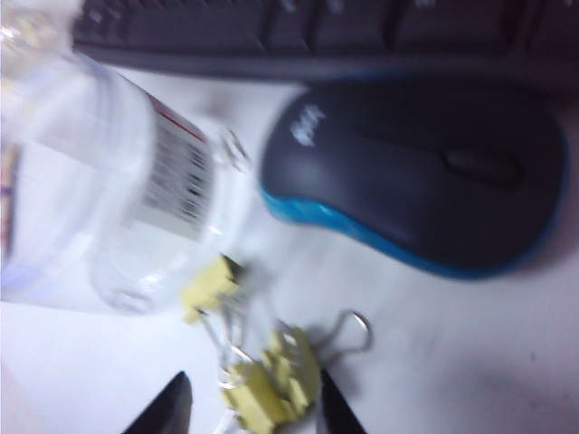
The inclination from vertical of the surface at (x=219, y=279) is 87 deg.
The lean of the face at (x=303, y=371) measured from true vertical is 39 deg.
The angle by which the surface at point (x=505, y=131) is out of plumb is 60 deg.
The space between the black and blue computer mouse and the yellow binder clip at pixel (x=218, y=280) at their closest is 3.2 cm.
